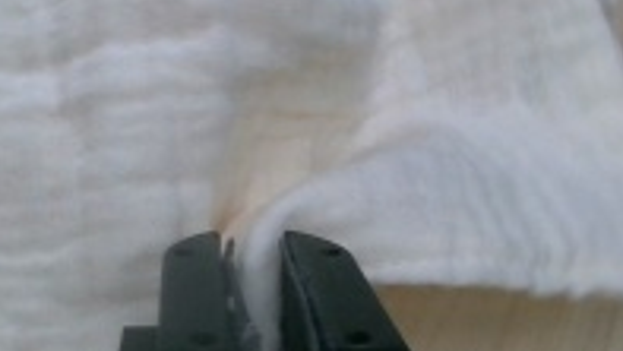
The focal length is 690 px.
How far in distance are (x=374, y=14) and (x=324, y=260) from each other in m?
0.091

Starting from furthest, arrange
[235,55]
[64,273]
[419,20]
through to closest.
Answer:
[419,20], [235,55], [64,273]

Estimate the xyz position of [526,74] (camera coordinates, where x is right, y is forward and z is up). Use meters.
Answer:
(0.049, 0.175, 0.023)

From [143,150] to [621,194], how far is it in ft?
0.334

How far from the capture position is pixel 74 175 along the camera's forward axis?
0.116 meters

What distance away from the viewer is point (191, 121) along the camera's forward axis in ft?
0.428

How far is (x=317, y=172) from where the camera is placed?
143 millimetres

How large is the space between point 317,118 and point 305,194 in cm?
3.0

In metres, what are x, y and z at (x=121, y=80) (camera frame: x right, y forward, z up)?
(-0.037, 0.132, 0.018)

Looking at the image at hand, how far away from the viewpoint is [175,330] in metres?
0.077

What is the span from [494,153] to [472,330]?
0.038 m

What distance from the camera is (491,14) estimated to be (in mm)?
178

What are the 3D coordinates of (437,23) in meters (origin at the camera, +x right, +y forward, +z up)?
(0.029, 0.175, 0.035)

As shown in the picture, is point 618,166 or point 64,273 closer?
point 64,273

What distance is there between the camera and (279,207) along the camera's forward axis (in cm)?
12.2

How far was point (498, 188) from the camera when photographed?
0.487 ft

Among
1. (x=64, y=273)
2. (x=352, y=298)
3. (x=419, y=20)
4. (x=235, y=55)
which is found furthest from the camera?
(x=419, y=20)

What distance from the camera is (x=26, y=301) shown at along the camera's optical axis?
0.103 meters

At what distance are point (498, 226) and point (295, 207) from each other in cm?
4.3

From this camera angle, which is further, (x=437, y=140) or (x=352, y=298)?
(x=437, y=140)

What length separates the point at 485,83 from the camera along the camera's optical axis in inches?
6.73

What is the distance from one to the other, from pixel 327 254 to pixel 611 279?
8.1 centimetres

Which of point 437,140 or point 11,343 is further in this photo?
point 437,140
